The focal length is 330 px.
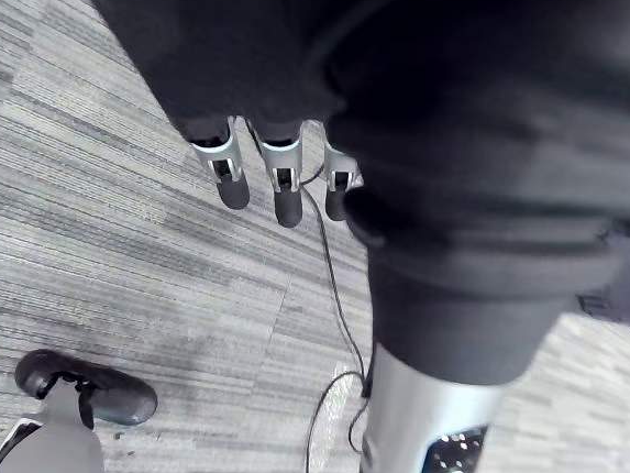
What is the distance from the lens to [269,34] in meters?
0.078

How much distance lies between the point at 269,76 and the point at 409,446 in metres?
0.113

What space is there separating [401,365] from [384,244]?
1.52 inches

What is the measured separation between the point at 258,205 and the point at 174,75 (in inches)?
22.38

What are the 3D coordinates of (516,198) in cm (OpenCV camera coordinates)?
(3.7, -0.7, 6.1)

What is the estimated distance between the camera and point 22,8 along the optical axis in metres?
0.522

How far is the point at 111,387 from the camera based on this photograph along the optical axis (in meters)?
0.517

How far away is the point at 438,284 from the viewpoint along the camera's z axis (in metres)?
0.074

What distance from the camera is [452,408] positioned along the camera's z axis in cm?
9.0

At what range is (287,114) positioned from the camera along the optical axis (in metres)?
0.100

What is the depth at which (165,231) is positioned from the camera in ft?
1.927

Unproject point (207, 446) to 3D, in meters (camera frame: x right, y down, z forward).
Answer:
(-0.204, 0.398, 0.616)

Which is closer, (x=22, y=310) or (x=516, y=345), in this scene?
(x=516, y=345)

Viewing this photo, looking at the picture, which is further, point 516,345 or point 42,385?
point 42,385

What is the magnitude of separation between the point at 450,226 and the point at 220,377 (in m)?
0.655

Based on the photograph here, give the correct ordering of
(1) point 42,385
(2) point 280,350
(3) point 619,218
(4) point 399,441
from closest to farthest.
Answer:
(3) point 619,218 < (4) point 399,441 < (1) point 42,385 < (2) point 280,350

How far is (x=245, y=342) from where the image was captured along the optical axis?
2.123 feet

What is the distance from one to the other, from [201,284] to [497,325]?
59.2cm

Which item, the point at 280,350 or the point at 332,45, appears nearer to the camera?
the point at 332,45

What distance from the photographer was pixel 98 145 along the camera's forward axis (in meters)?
0.554

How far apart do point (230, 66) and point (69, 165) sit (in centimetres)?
57.8

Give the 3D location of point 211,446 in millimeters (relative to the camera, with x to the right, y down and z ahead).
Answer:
(-197, 400, 619)

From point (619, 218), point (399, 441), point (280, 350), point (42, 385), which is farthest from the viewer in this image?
point (280, 350)
